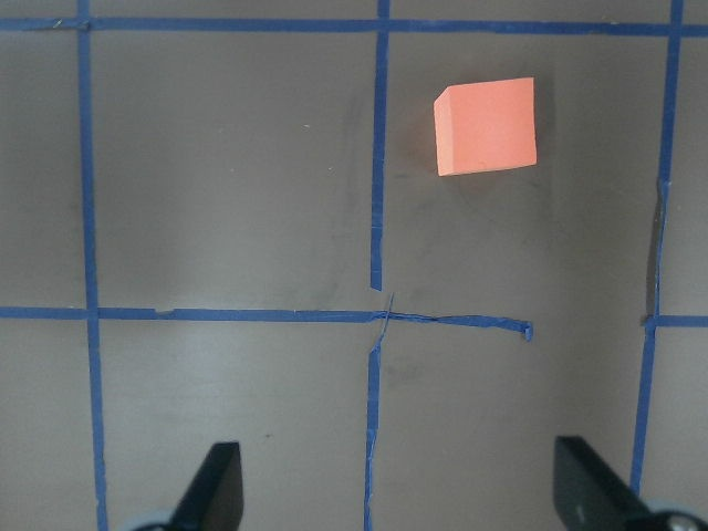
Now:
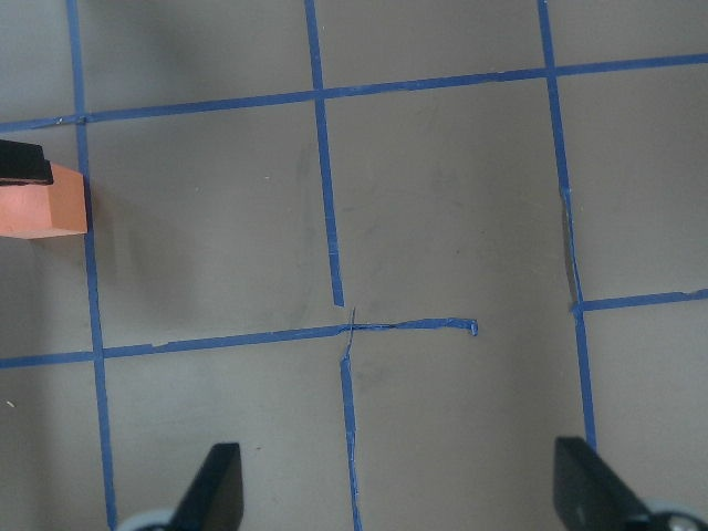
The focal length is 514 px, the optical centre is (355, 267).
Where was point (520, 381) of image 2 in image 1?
[571, 396]
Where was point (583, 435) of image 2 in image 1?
[630, 461]
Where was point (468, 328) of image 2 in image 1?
[522, 331]
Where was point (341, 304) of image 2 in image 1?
[378, 288]
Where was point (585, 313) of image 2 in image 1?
[659, 329]
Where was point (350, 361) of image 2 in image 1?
[380, 352]
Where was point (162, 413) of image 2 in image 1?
[162, 386]
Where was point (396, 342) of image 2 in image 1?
[437, 338]
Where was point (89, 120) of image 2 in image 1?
[94, 26]
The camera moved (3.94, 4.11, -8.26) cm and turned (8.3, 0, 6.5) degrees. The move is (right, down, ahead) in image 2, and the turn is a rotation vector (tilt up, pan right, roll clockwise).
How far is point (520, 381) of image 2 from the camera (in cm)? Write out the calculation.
Match in image 1: (571, 396)
Lens distortion: small
With the camera's turn undone = (571, 396) rotated by (-8.3, 0, -6.5) degrees = (599, 451)
Shift in x = 599 - 520 = 79 px
Pixels from centre = 599 - 355 = 244 px
Depth = (focal length · move right - pixels from centre · move ahead) / shift = (514 · 3.94 - 244 · (-8.26)) / 79 = (2025.16 - (-2015.44)) / 79 = 4040.6 / 79 = 51.1 cm
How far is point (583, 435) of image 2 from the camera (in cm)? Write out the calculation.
Match in image 1: (630, 461)
Lens distortion: small
With the camera's turn undone = (630, 461) rotated by (-8.3, 0, -6.5) degrees = (674, 516)
Shift in x = 674 - 583 = 91 px
Pixels from centre = 674 - 355 = 319 px
Depth = (focal length · move right - pixels from centre · move ahead) / shift = (514 · 3.94 - 319 · (-8.26)) / 91 = (2025.16 - (-2634.94)) / 91 = 4660.1 / 91 = 51.2 cm
